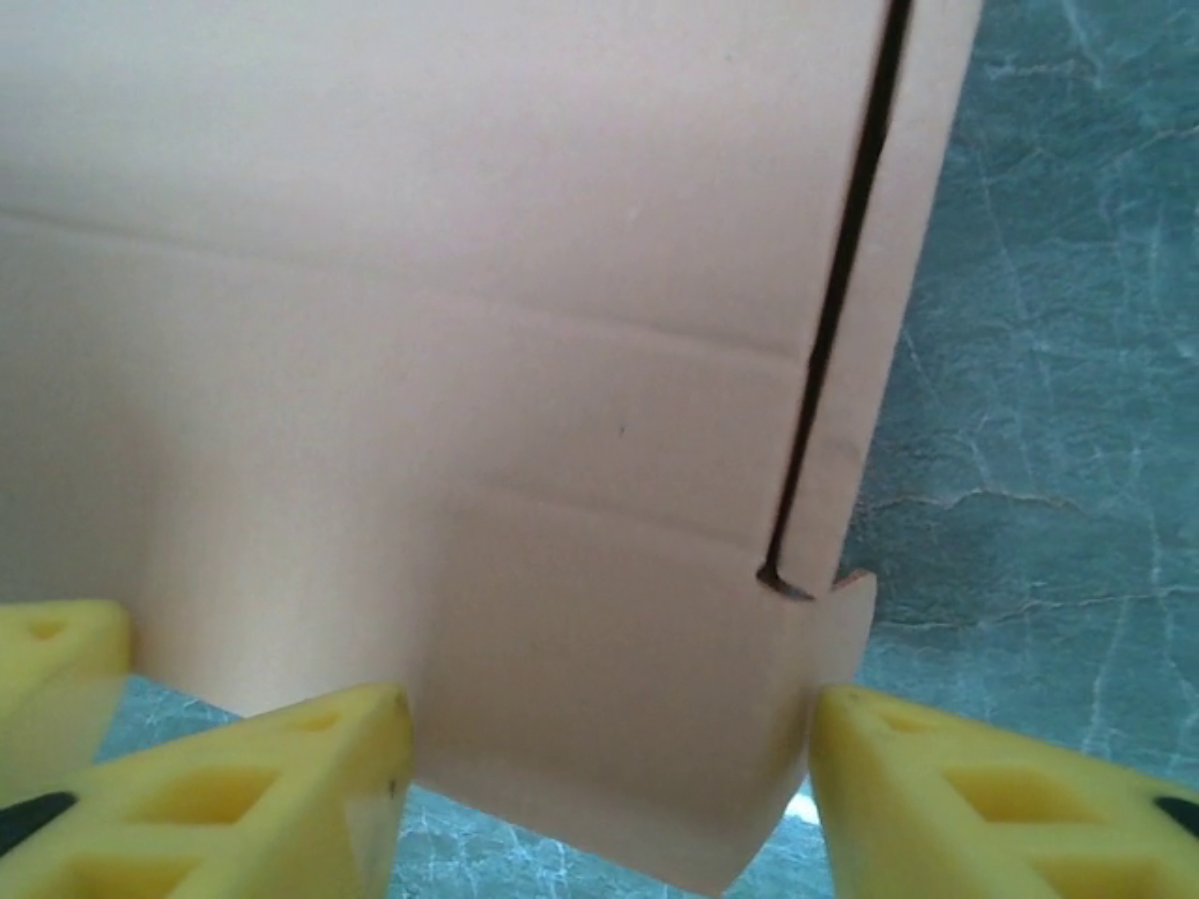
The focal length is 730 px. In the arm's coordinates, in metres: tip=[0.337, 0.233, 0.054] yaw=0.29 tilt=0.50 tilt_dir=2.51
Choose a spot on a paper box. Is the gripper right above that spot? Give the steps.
Paper box: pixel (619, 693)
Going straight down, the gripper lands at: (610, 718)
Gap right in the picture ~ 0.004 m
Gap up in the picture ~ 0.006 m
Picture right, in the arm's axes = (cos(yaw), sin(yaw)) = (cos(0.29), sin(0.29)) = (0.958, 0.286)
Picture up, in the arm's axes = (-sin(yaw), cos(yaw)) = (-0.286, 0.958)
Move = gap right * picture right + gap up * picture up = 0.004 * (0.958, 0.286) + 0.006 * (-0.286, 0.958) = (0.002, 0.007) m
Target = tip + move = (0.337, 0.233) + (0.002, 0.007) = (0.339, 0.240) m
Distance to move = sqrt(0.002**2 + 0.007**2) = 0.007 m
Lined up (within 0.02 m)? 0.007 < 0.02, so yes
